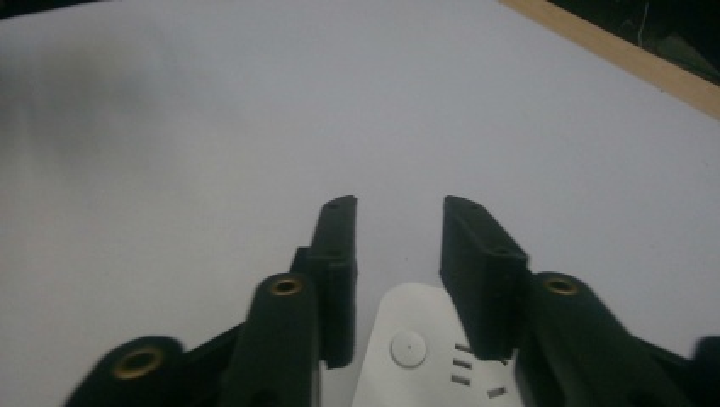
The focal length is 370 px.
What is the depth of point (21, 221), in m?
0.22
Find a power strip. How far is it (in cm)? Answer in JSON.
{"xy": [423, 372], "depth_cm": 14.6}
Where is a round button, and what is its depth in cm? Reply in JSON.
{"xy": [408, 348], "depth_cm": 15.1}
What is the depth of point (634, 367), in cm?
4.9
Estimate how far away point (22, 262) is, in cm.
20.4
